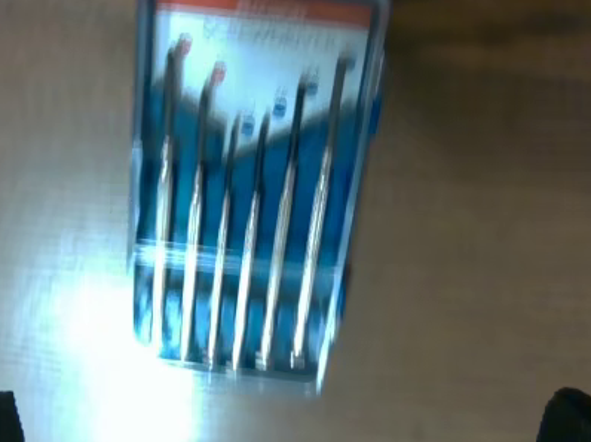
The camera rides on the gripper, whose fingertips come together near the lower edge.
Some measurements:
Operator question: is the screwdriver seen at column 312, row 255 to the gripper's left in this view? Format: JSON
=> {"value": false}
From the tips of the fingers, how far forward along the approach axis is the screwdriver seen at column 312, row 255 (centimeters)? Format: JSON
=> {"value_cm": 7.8}
